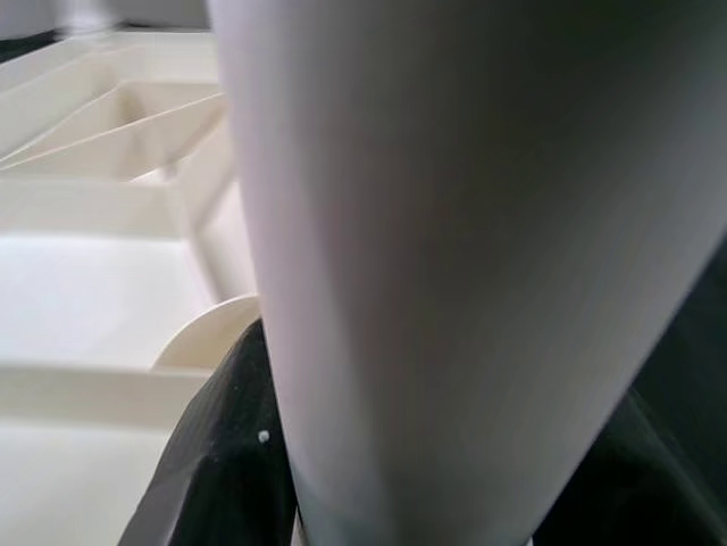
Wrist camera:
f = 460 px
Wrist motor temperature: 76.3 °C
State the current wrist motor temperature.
The wrist motor temperature is 76.3 °C.
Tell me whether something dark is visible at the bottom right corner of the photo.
Yes, the bottom right corner is dark.
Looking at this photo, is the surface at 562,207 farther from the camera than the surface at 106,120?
Nope.
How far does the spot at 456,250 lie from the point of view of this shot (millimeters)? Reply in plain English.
Looking through the camera, the spot at 456,250 is about 46 millimetres away.
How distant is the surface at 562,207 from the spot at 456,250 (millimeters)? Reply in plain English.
From the spot at 456,250 to the surface at 562,207 it is 11 millimetres.
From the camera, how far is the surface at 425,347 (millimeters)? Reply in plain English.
Measured from the camera, the surface at 425,347 is 52 millimetres away.
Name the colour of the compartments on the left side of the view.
Off-white
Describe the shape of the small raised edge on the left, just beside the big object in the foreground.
Semicircular
